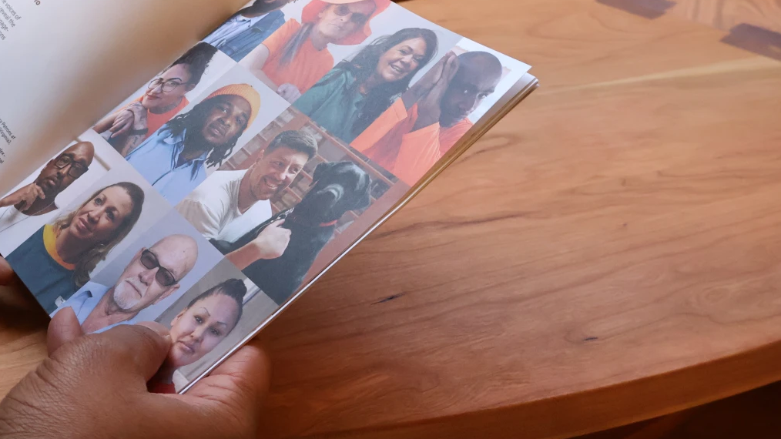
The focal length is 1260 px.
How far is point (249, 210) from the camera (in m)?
0.535
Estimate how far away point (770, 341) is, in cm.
52.5
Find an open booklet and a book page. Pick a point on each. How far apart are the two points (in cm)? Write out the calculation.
Open booklet: at (173, 86), depth: about 59.6 cm
Book page: at (251, 166), depth: about 54.9 cm
Difference in the image plane: about 5.1 cm
Depth difference = 59.6 - 54.9 = 4.7 cm
Straight-line distance = sqrt(difference in the image plane^2 + depth difference^2) = sqrt(5.1^2 + 4.7^2) = 6.9 cm
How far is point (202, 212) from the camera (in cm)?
54.3
